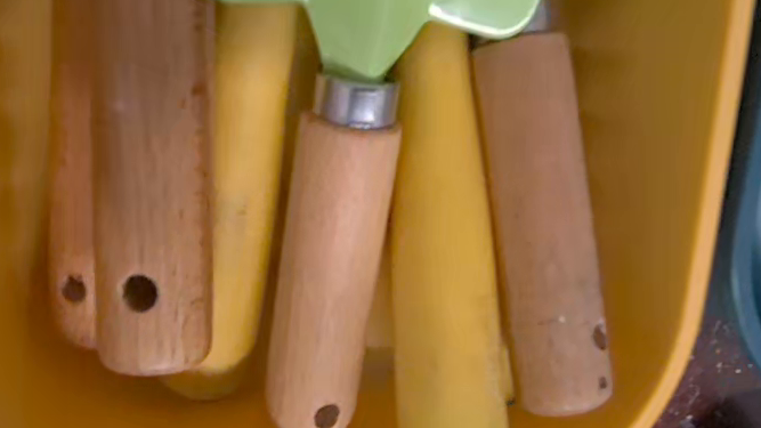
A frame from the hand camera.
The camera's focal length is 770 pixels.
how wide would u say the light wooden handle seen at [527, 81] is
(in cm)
The light wooden handle seen at [527, 81]: about 2.2 cm.
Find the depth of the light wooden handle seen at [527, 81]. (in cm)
Its depth is about 16.8 cm.
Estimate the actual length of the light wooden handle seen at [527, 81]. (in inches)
Around 3.1 in, longest side.
